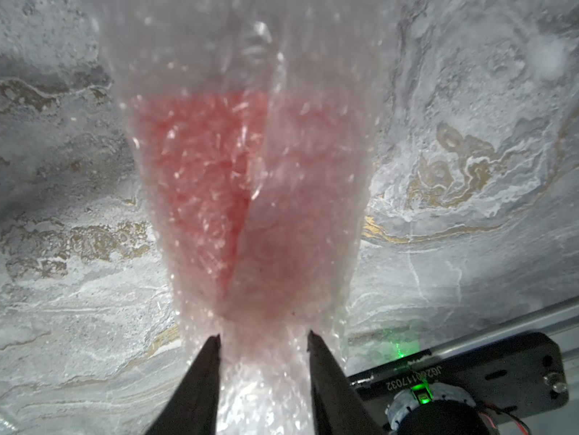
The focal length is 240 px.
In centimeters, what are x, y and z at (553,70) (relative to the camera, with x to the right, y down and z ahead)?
(14.4, -7.5, 14.4)

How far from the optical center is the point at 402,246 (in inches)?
6.87

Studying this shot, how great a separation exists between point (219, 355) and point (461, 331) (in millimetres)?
195

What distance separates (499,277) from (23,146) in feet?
1.09

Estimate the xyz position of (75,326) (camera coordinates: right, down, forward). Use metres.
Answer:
(-0.177, 0.084, 0.188)

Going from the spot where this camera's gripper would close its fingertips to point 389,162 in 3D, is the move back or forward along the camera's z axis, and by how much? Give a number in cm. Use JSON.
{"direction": "forward", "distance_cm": 6.1}

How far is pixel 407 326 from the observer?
7.75 inches

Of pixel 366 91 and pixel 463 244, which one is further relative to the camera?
pixel 463 244

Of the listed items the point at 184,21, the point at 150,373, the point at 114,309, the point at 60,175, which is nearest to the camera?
the point at 184,21

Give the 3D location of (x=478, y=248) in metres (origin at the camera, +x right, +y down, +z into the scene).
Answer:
(0.128, 0.019, 0.177)

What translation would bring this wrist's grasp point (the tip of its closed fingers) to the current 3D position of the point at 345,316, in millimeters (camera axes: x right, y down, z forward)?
(49, 21, 97)

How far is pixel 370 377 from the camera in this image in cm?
21.1

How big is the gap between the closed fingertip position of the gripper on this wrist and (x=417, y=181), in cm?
13.0

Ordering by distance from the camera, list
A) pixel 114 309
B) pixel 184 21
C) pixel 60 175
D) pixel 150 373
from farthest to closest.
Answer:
1. pixel 150 373
2. pixel 114 309
3. pixel 60 175
4. pixel 184 21

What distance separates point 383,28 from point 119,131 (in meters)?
0.16

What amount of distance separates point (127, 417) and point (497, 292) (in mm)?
334

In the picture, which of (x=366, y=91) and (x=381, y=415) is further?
(x=381, y=415)

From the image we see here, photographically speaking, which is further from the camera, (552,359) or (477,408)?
(477,408)

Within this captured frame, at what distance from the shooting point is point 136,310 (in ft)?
0.61

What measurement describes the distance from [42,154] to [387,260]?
9.45 inches

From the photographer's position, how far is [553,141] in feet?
0.51

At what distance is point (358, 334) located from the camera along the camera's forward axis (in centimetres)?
19.8

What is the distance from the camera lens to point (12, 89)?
0.13 m

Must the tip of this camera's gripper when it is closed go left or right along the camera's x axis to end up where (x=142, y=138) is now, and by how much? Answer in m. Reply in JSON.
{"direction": "left", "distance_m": 0.084}

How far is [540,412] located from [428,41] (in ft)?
0.93

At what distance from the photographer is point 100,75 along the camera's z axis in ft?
0.43

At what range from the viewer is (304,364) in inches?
7.83
